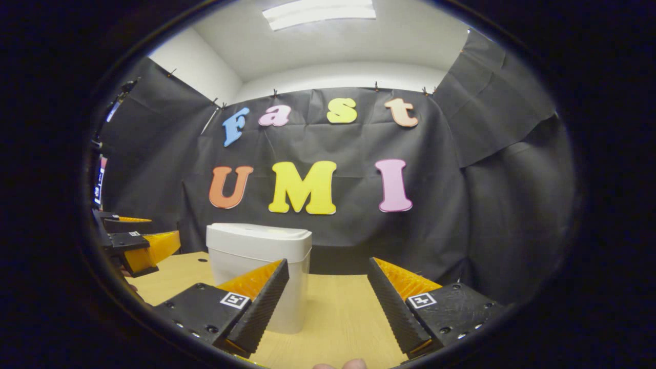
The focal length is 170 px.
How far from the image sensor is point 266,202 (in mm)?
818

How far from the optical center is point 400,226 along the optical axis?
2.298 ft

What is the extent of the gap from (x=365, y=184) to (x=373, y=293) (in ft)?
1.840

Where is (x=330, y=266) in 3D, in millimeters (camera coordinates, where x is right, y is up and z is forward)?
(2, -415, 706)

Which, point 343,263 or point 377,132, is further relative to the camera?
point 377,132

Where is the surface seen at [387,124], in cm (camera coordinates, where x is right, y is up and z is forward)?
(32.9, 42.4, 82.7)

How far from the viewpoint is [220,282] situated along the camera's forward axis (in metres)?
0.220

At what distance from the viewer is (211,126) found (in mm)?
1044

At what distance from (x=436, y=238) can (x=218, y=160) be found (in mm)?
1432

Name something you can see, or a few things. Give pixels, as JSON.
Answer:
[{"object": "black cloth wall", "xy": [487, 205]}]

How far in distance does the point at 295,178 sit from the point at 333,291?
639 mm

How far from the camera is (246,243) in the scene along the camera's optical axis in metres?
0.230

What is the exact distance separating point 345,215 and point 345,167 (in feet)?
0.907

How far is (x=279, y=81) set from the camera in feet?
5.552

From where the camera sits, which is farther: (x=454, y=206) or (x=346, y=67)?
(x=346, y=67)

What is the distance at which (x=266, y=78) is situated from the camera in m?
1.785

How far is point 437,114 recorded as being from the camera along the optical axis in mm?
743

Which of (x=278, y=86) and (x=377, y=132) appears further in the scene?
(x=278, y=86)
